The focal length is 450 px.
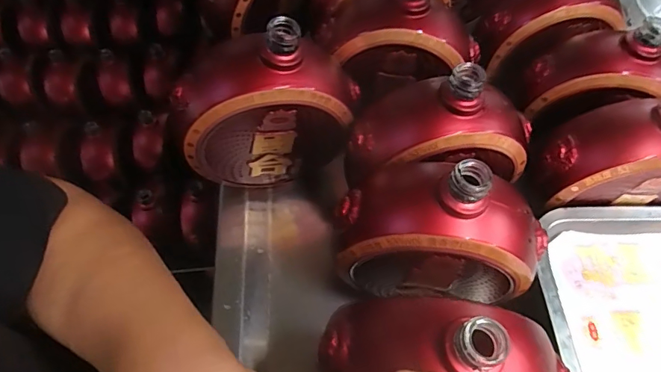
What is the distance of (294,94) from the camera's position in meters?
0.305

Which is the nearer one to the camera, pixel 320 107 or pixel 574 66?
pixel 320 107

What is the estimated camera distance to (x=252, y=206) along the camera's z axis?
1.398 feet

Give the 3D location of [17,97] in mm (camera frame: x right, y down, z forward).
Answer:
(-590, -167, 871)

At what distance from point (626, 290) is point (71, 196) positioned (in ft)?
1.332

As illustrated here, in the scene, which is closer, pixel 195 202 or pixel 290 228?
pixel 290 228

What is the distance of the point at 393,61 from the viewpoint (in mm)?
365

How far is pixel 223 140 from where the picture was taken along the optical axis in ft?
1.079

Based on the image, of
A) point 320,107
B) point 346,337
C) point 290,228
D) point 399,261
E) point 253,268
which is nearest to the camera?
point 346,337

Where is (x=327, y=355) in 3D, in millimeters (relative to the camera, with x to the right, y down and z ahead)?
(-1, 93, 245)

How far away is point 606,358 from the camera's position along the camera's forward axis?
299 millimetres

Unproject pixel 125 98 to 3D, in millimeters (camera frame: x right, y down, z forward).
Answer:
(-391, -167, 873)

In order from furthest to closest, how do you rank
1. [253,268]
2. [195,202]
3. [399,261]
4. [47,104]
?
[47,104], [195,202], [253,268], [399,261]

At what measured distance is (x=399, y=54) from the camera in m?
0.359

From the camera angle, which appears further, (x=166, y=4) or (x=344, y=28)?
(x=166, y=4)

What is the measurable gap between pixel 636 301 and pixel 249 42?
13.31 inches

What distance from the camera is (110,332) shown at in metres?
0.252

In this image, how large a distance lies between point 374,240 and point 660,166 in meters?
0.211

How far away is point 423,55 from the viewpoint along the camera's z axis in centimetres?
35.6

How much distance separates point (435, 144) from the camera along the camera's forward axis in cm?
29.5

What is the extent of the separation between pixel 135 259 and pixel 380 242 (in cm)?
15.3

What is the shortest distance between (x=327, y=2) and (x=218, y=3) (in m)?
0.097

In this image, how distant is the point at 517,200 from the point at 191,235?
53.0 cm
